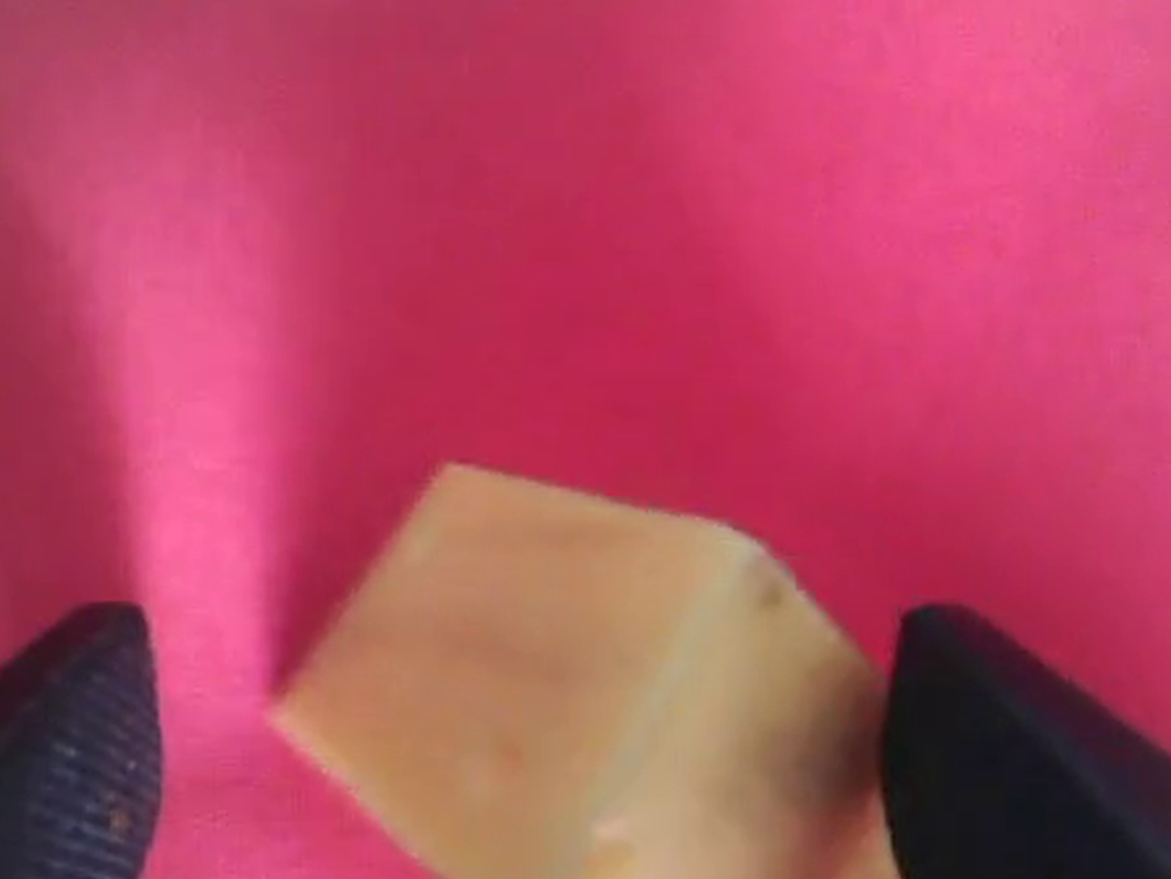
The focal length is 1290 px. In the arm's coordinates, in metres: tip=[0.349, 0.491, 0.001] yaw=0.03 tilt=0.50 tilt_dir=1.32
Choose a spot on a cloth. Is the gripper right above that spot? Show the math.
Cloth: at (794, 153)
Where the gripper would land: (534, 703)
Error right in the image ≈ 0.033 m
Error up in the image ≈ 0.059 m
Image right, in the arm's axes = (cos(yaw), sin(yaw)) = (cos(0.03), sin(0.03)) = (1.000, 0.030)
Image up, in the arm's axes = (-sin(yaw), cos(yaw)) = (-0.030, 1.000)
Move = error right × image right + error up × image up = 0.033 × (1.000, 0.030) + 0.059 × (-0.030, 1.000) = (0.031, 0.060) m
New position = tip + move = (0.349, 0.491) + (0.031, 0.060) = (0.380, 0.551) m
Distance to move = √(0.031² + 0.060²) = 0.068 m
Lined up (within 0.02 m)? 0.068 ≥ 0.02, so no
